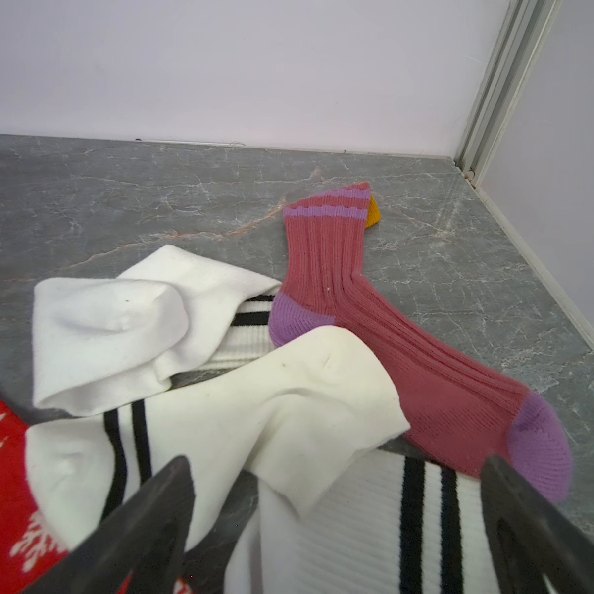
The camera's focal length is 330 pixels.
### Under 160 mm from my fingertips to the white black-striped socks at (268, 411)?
Yes.

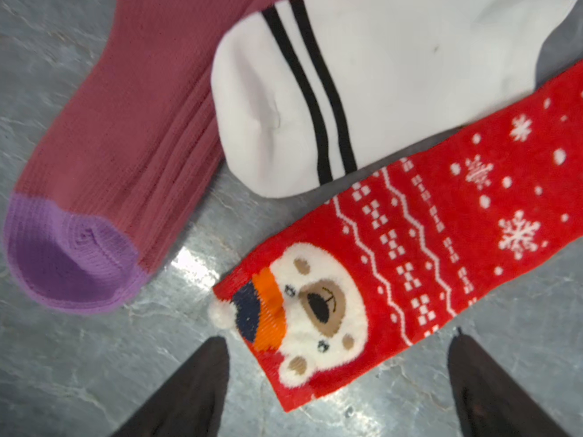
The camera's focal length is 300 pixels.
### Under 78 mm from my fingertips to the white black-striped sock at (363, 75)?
No.

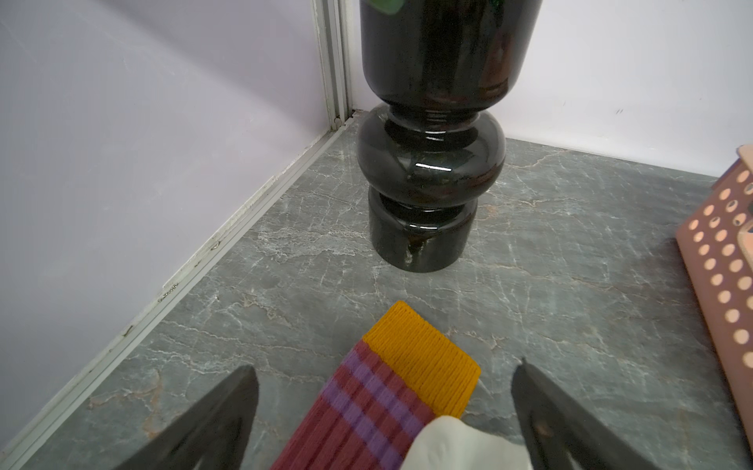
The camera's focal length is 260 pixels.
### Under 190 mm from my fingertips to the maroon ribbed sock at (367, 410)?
Yes.

